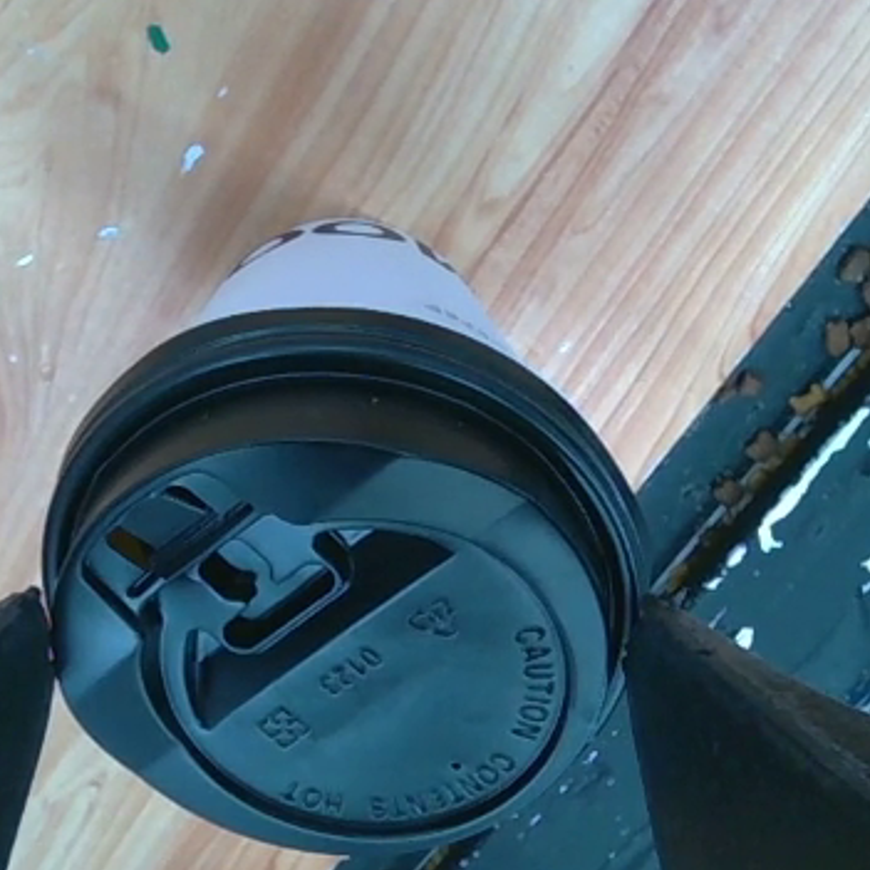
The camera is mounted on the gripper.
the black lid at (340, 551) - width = 8 centimeters.
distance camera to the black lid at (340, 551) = 14 centimeters.
